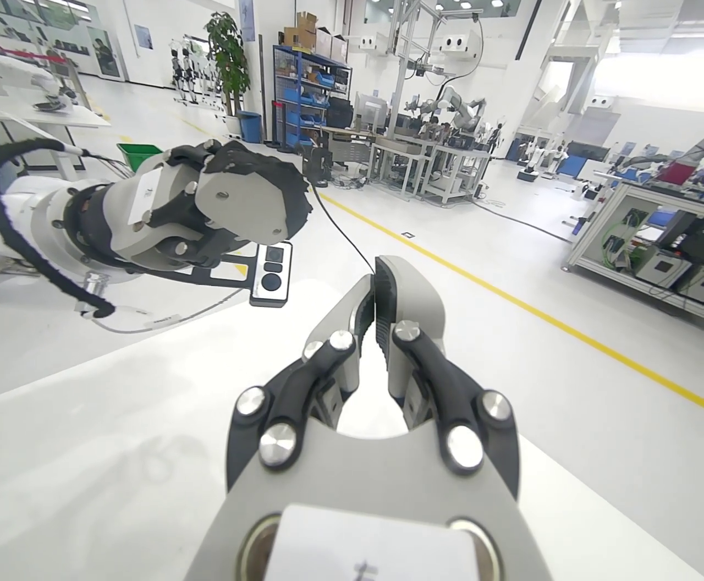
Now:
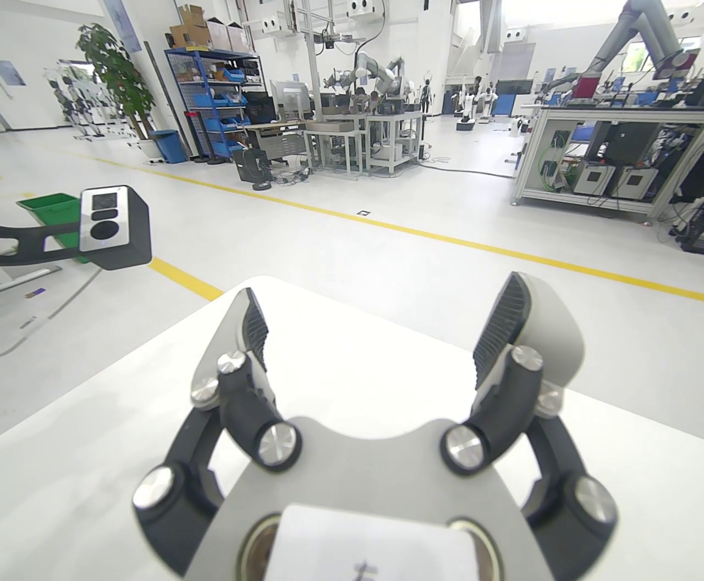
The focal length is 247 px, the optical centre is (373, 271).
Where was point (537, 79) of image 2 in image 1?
[614, 149]
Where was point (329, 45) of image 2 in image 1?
[419, 73]
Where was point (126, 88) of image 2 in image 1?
[231, 69]
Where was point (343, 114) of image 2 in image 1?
[413, 137]
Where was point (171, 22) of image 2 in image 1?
[286, 24]
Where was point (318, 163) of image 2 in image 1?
[376, 176]
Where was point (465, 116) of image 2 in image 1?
[529, 167]
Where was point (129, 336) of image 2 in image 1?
[169, 289]
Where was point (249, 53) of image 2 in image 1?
[344, 63]
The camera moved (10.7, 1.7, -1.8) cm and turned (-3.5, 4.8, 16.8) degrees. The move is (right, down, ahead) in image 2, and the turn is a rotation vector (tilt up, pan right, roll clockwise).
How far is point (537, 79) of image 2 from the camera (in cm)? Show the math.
In image 1: (614, 149)
Lens distortion: small
Corrected for the turn = (614, 149) rotated by (3.5, -4.8, -16.8) degrees = (540, 78)
Shift in x = 540 - 537 = 3 px, too small to triangulate
Estimated depth ≈ 603.7 cm
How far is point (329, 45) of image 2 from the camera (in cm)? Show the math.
In image 1: (419, 73)
Lens distortion: small
Corrected for the turn = (419, 73) rotated by (3.5, -4.8, -16.8) degrees = (336, 45)
Shift in x = 336 - 329 = 7 px, too small to triangulate
Estimated depth ≈ 367.7 cm
